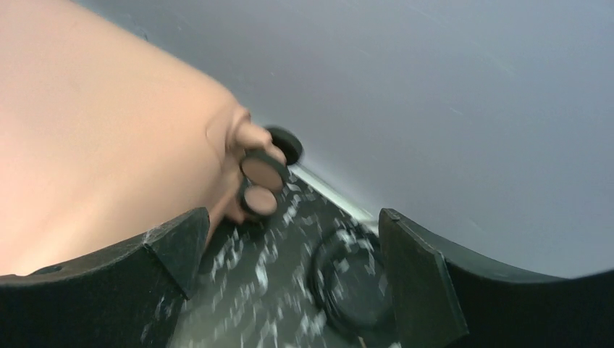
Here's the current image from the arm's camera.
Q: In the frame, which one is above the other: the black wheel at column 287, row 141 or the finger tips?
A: The black wheel at column 287, row 141
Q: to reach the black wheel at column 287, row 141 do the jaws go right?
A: No
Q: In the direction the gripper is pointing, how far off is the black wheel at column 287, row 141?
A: 0.157 m
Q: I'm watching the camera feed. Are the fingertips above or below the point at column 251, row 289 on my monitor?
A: Above
